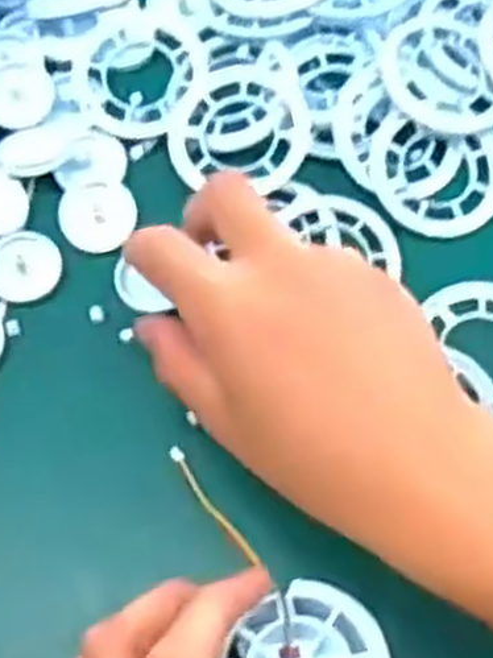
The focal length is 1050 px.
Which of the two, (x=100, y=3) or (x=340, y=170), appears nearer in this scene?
(x=340, y=170)

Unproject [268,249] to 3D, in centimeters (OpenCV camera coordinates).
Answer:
(0.7, -2.5, 34.1)

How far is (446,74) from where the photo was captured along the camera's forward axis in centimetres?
46.5

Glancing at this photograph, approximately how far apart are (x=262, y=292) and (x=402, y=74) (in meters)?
0.164

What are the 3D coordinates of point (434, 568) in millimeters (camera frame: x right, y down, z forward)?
(55, 70, 304)

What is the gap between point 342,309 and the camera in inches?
12.92

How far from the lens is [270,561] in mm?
399

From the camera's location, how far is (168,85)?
1.547 ft

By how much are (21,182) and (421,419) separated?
219mm

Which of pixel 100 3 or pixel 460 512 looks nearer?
pixel 460 512

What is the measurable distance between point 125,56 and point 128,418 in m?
0.165

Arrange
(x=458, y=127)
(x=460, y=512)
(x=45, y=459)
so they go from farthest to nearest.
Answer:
(x=458, y=127), (x=45, y=459), (x=460, y=512)

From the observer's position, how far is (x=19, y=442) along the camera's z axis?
0.408 metres

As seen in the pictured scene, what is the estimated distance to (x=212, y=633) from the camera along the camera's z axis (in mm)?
309

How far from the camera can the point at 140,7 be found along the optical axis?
1.605 ft

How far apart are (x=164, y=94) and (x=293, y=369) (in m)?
0.196

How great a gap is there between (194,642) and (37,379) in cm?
15.1

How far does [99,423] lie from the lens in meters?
0.413

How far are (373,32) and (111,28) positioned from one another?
11.5 cm

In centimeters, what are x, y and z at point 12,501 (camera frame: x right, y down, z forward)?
(-9.1, 6.7, 39.9)

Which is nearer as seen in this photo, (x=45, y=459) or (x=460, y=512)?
(x=460, y=512)

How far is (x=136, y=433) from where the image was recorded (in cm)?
41.4

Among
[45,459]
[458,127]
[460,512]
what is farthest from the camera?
[458,127]
